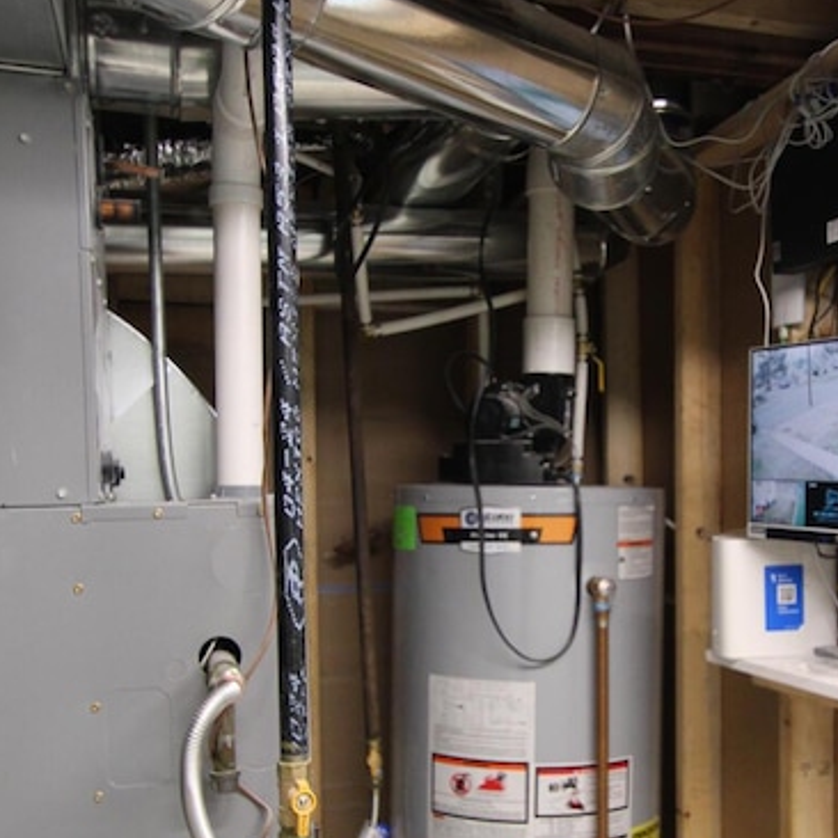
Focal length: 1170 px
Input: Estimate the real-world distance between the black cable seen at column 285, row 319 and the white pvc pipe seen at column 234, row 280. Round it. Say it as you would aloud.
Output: Twenty-nine centimetres
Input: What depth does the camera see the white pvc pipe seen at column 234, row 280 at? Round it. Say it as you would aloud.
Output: One hundred thirty centimetres
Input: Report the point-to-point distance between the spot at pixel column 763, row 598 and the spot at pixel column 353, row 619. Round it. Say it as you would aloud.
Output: Ninety-three centimetres
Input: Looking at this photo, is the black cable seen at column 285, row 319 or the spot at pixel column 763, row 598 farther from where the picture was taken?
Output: The spot at pixel column 763, row 598
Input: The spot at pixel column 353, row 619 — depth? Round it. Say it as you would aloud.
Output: Two hundred twenty-nine centimetres
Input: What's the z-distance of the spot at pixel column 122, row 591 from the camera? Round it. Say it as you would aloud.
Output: One hundred fifteen centimetres
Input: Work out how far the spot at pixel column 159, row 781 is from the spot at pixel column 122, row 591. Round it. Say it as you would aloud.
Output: Nineteen centimetres
